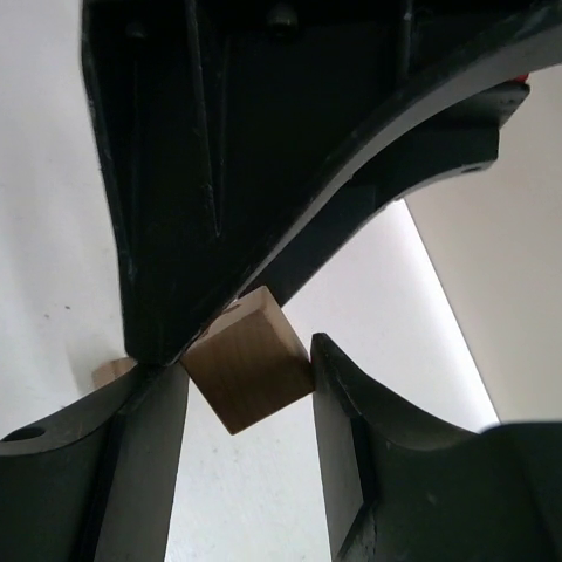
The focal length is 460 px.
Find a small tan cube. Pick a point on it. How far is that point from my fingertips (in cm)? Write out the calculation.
Where the fingertips would meet: at (250, 344), depth ≈ 14.9 cm
Small tan cube: at (247, 363), depth ≈ 13.2 cm
Ahead = object depth - fingertip depth = 13.2 - 14.9 = -1.7 cm
Right of the fingertips ≈ 0.0 cm
Down from the fingertips ≈ 0.3 cm
Straight-line distance = sqrt(ahead^2 + right^2 + down^2) = sqrt((-1.7)^2 + 0.0^2 + 0.3^2) = 1.7 cm
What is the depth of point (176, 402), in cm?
12.3
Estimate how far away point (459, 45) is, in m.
0.082
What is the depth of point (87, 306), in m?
0.369
